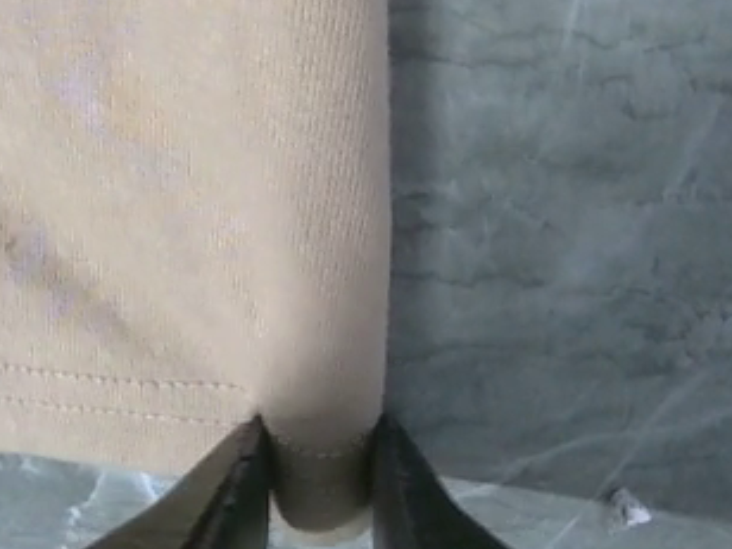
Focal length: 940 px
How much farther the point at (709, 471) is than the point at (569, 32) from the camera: 3.2 cm.
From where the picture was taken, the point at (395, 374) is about 13.9 cm away.
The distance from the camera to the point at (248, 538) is 12.2 cm.
